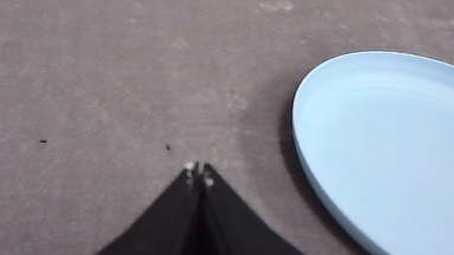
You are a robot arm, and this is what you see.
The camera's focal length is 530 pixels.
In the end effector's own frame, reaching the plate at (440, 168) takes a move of 0.153 meters to the right, 0.105 meters down and 0.196 meters forward.
